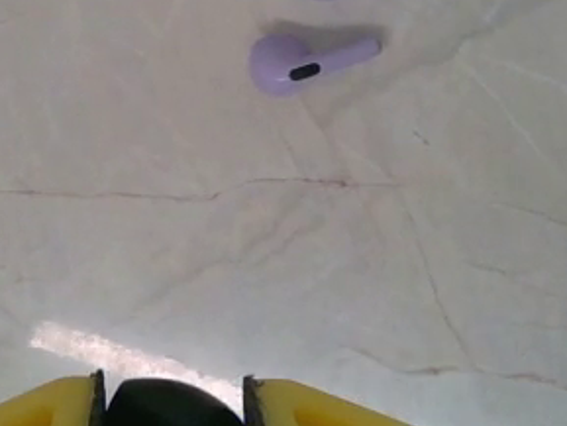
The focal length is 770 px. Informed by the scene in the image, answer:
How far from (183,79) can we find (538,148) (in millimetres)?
93

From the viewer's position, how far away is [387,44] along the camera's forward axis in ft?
0.65

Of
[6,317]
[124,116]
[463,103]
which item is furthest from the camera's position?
[6,317]

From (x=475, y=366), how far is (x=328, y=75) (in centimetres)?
8.3

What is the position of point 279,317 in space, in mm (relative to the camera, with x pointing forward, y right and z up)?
(222, -2, -29)

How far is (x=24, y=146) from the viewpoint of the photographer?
23.0cm

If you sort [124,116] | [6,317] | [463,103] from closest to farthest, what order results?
[463,103], [124,116], [6,317]

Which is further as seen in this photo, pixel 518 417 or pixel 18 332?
pixel 18 332

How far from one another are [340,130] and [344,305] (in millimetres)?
47

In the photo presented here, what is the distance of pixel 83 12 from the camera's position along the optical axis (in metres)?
0.22

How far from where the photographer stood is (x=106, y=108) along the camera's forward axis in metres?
0.22

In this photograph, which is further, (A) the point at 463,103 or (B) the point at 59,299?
(B) the point at 59,299

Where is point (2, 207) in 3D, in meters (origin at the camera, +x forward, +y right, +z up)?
(0.236, -0.089, 0.001)

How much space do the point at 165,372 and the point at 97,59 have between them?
95mm

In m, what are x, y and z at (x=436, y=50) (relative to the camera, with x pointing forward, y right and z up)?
(0.196, 0.038, 0.041)

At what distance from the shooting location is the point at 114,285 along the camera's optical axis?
23.2 cm

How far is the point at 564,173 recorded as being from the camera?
0.645 feet

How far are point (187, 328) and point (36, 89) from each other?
0.278 ft

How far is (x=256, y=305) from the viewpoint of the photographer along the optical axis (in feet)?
0.73

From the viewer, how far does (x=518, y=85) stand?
0.637 feet

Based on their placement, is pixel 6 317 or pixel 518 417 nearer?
pixel 518 417

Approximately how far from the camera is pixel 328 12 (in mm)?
200

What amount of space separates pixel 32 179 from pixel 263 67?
84 mm
